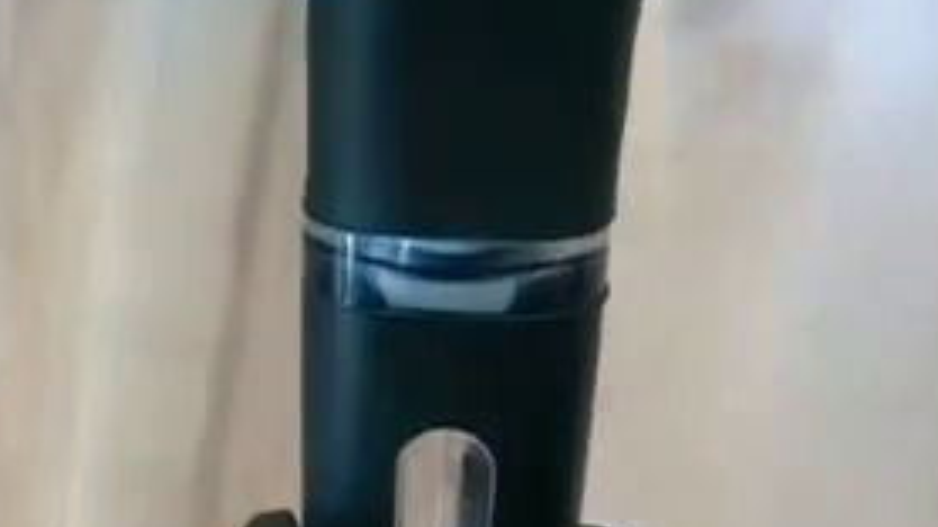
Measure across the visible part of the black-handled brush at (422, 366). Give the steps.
Physical span ≈ 2.3 cm
Opposite edges: (305, 357), (591, 380)
Span in the image = √((591 - 305)² + (380 - 357)²) = 287 px
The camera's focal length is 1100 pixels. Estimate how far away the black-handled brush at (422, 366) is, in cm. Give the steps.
Depth = focal length · physical span / span in the image = 1100 · 2.3 / 287 = 8.8 cm
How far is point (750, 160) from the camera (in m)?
0.277
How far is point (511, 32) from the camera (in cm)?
7.6
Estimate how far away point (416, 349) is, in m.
0.082
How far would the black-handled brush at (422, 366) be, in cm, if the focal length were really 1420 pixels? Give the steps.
Depth = focal length · physical span / span in the image = 1420 · 2.3 / 287 = 11.4 cm
